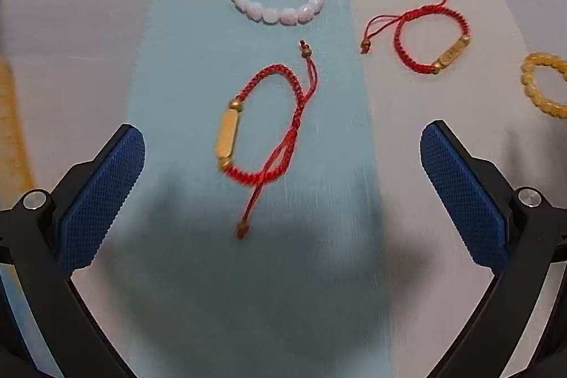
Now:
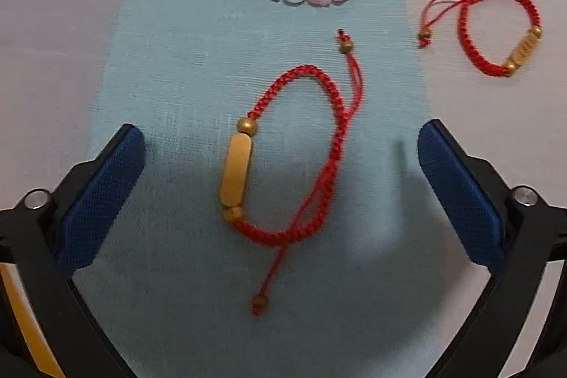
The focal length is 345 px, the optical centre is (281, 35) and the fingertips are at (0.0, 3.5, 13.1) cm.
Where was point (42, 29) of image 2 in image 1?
[82, 41]
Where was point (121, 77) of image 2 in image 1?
[147, 74]
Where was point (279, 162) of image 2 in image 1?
[256, 128]
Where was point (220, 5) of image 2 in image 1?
[217, 24]
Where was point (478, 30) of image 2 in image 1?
[411, 40]
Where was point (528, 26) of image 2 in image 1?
[458, 35]
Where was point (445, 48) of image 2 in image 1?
[382, 53]
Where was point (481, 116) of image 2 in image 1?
[410, 102]
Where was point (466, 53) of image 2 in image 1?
[399, 56]
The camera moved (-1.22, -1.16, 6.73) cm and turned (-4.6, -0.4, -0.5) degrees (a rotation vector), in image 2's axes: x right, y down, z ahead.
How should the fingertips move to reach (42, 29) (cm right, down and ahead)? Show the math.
Match in image 1: (82, 41)
Lens distortion: too large to triangulate
Depth: about 15.7 cm
Right of the camera: about -13.2 cm
Down from the camera: about -0.3 cm
Offset = (right, down, depth) - fingertips = (-13.2, -0.3, 15.7) - (0.0, 3.5, 13.1) = (-13.2, -3.8, 2.6) cm
Between the fingers? no
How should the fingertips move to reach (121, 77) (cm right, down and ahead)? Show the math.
Match in image 1: (147, 74)
Lens distortion: large, but it has little effect on this depth
With the camera's turn undone = (147, 74) rotated by (4.6, 0.4, 0.5) degrees = (150, 45)
Parallax in y = 45 - 77 = -32 px
Pixels from centre = 45 - 35 = 10 px
Depth = (focal length * move down - pixels from centre * move ahead) / parallax = (345 * (-1.16) - 10 * 6.73) / (-32) = (-400.2 - 67.3) / (-32) = -467.5 / (-32) = 14.6 cm
Right of the camera: about -7.3 cm
Down from the camera: about 1.9 cm
Offset = (right, down, depth) - fingertips = (-7.3, 1.9, 14.6) - (0.0, 3.5, 13.1) = (-7.3, -1.6, 1.5) cm
Between the fingers? no
